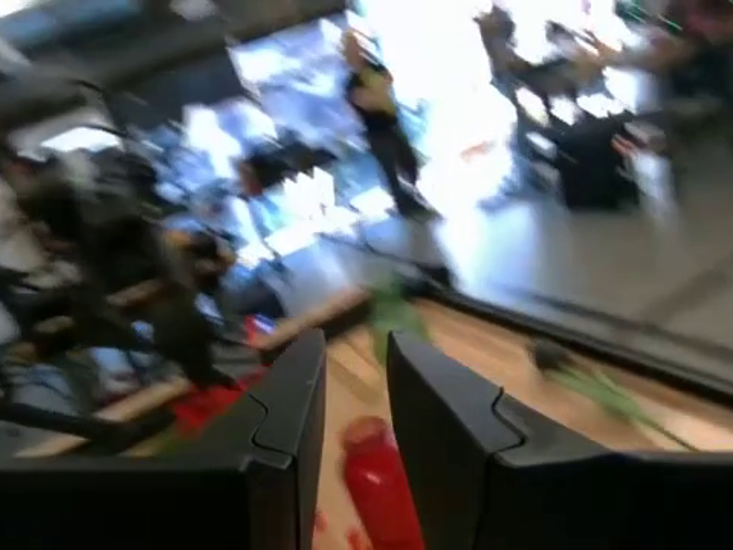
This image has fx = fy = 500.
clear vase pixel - Not in view
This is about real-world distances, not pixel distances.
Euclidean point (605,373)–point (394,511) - 237 mm
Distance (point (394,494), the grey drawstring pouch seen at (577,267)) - No grey drawstring pouch visible
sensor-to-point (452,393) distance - 77 mm
